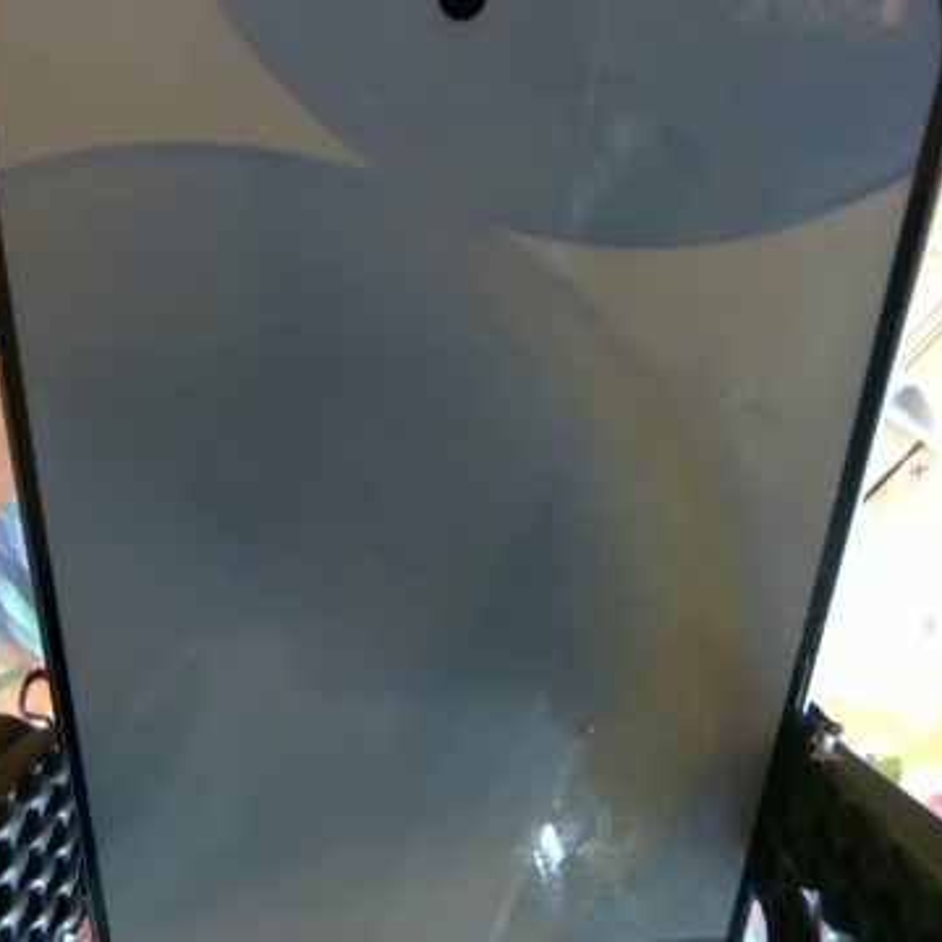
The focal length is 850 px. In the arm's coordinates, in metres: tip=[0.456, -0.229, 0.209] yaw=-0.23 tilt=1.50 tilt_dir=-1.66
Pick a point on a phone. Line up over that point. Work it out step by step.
Phone: at (451, 262)
Where the gripper would land: left of the image
Gap right in the image ≈ 0.053 m
Gap up in the image ≈ 0.009 m
Image right, in the arm's axes = (cos(yaw), sin(yaw)) = (cos(-0.23), sin(-0.23)) = (0.974, -0.228)
Image up, in the arm's axes = (-sin(yaw), cos(yaw)) = (0.228, 0.974)
Move = gap right × image right + gap up × image up = 0.053 × (0.974, -0.228) + 0.009 × (0.228, 0.974) = (0.054, -0.003) m
Goal = tip + move = (0.456, -0.229) + (0.054, -0.003) = (0.510, -0.232) m
Length of the move = √(0.054² + (-0.003)²) = 0.054 m
Lined up to begin with (within 0.02 m)? 0.054 ≥ 0.02, so no
